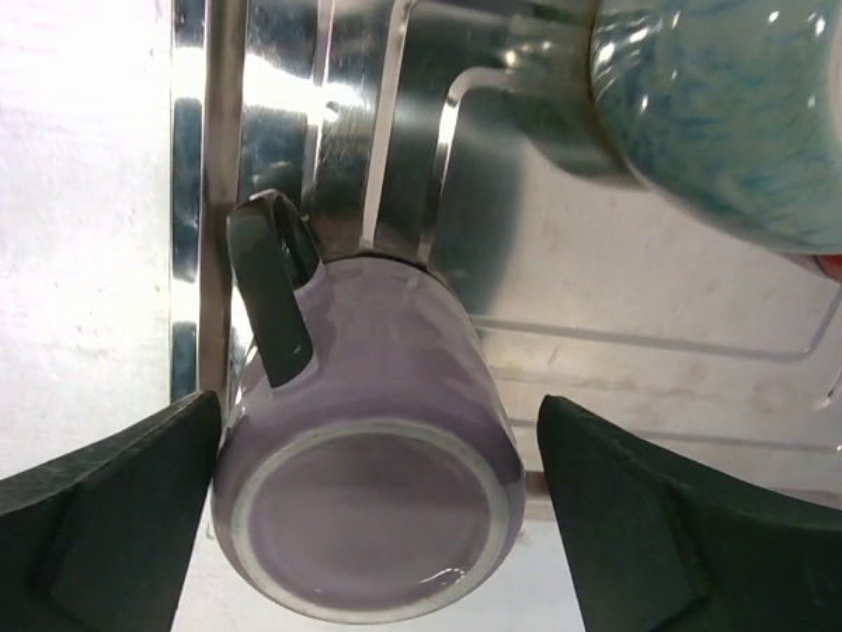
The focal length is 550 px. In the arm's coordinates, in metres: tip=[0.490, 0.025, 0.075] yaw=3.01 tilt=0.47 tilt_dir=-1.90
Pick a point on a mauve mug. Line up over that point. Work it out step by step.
Mauve mug: pixel (369, 499)
Where the gripper would land: (379, 404)
Gap right in the image ≈ -0.004 m
Gap up in the image ≈ -0.014 m
Image right, in the arm's axes = (cos(yaw), sin(yaw)) = (cos(3.01), sin(3.01)) = (-0.991, 0.131)
Image up, in the arm's axes = (-sin(yaw), cos(yaw)) = (-0.131, -0.991)
Move = gap right × image right + gap up × image up = -0.004 × (-0.991, 0.131) + (-0.014) × (-0.131, -0.991) = (0.006, 0.013) m
Target = tip + move = (0.490, 0.025) + (0.006, 0.013) = (0.496, 0.038) m
Length of the move = √(0.006² + 0.013²) = 0.014 m
Lined up before moving (within 0.02 m)? 0.014 < 0.02, so yes
